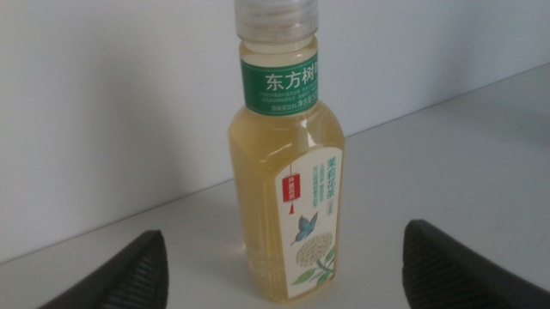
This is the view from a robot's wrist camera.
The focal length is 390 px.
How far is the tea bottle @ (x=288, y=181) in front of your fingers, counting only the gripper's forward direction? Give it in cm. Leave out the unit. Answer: 10
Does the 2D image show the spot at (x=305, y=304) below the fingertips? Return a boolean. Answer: true
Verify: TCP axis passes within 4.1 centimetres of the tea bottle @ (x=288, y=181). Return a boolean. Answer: true
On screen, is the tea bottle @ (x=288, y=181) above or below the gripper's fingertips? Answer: above
